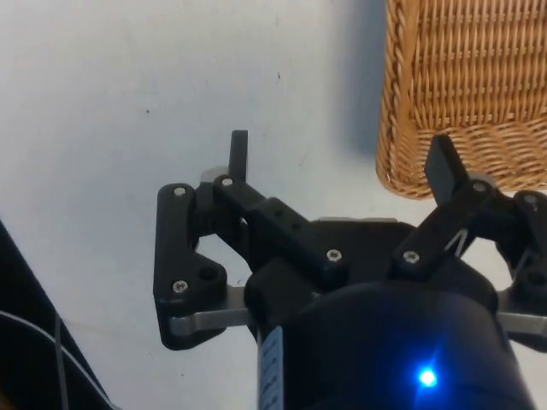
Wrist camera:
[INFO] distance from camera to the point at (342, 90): 41 cm
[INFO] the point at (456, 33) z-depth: 37 cm
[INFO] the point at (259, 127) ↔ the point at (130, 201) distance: 15 cm
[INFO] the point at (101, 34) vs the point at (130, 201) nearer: the point at (101, 34)
